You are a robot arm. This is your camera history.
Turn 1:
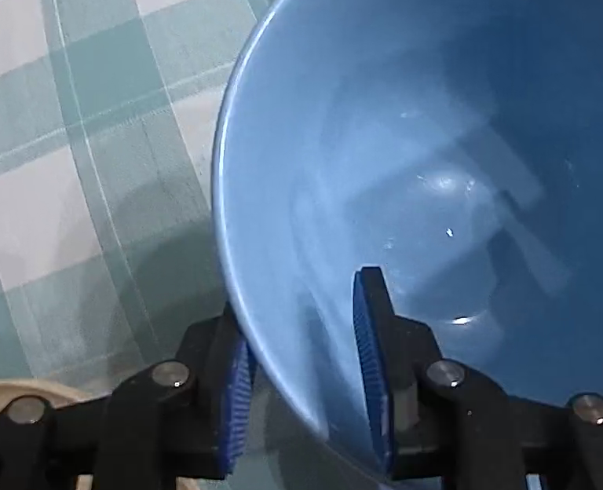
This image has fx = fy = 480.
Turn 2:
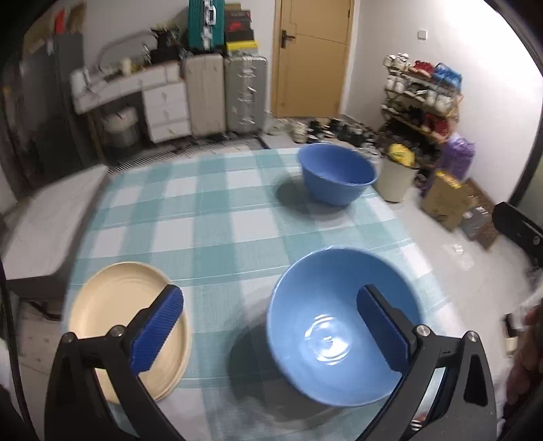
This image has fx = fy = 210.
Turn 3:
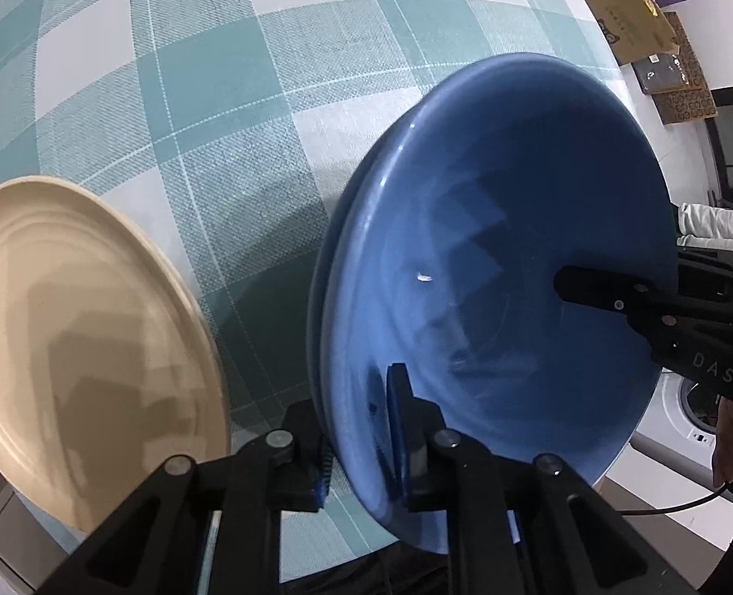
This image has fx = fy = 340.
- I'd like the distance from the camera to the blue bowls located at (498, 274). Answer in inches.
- 6.2 in
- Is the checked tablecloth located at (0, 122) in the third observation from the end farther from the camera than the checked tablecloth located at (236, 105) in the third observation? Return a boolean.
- true
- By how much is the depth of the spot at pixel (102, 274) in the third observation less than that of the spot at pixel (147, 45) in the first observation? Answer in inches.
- 7.1 in
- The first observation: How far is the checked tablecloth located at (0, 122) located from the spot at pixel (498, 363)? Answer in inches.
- 12.9 in
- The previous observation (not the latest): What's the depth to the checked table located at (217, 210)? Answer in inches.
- 15.6 in
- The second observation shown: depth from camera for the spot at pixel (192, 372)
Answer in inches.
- 7.7 in
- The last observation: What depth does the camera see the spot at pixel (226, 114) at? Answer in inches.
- 5.5 in
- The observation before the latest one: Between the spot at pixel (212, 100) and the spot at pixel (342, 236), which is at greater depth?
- the spot at pixel (212, 100)
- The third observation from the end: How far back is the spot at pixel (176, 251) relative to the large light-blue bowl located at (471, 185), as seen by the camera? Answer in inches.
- 4.2 in
